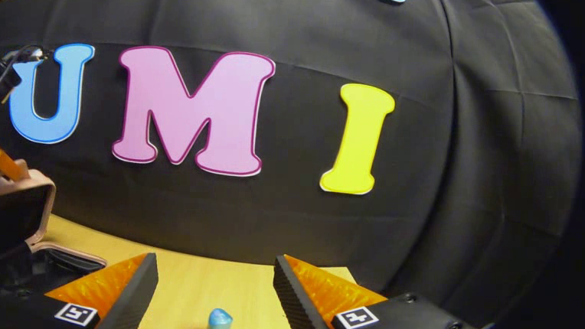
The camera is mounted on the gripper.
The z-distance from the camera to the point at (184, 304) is 437 millimeters.
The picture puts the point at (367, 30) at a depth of 546 millimeters.
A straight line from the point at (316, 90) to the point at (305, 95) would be 30 millimeters long.
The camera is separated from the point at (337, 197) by 619 millimeters.
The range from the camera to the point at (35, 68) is 325 millimeters.
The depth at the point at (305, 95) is 537 millimeters.
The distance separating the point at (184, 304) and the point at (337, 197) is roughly 470 millimeters.
